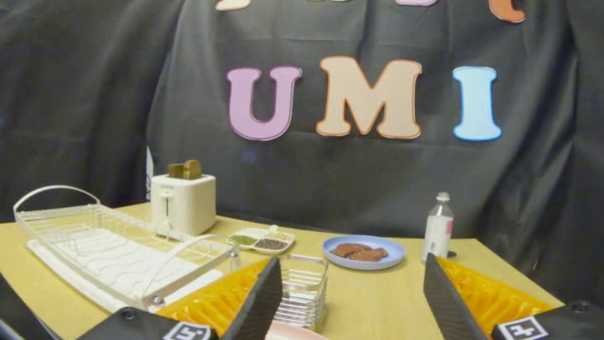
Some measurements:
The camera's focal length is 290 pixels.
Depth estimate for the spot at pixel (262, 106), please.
1059mm
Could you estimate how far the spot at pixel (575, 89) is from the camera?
659mm
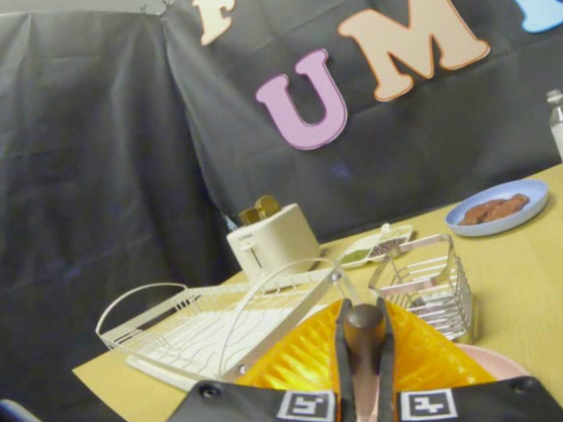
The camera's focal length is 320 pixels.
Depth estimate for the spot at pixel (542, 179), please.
516mm
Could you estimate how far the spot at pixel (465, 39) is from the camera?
635mm
